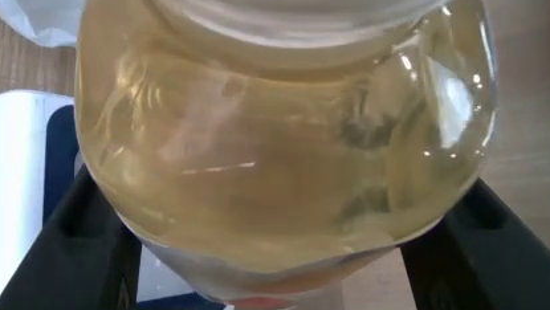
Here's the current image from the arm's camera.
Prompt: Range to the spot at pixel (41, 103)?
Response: 0.143 m.

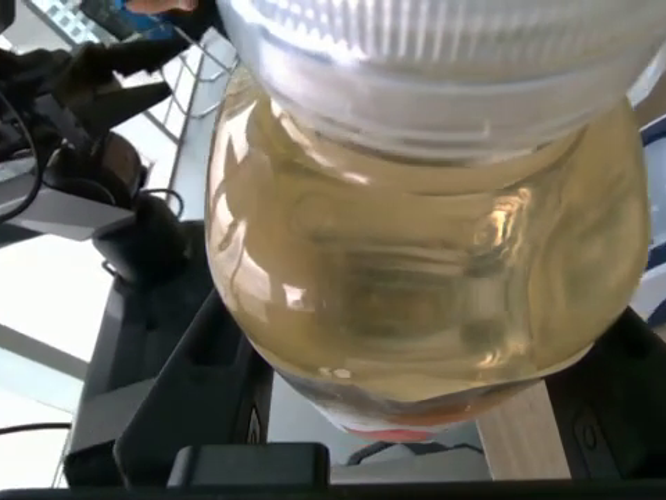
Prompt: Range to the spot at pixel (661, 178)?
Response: 0.239 m.

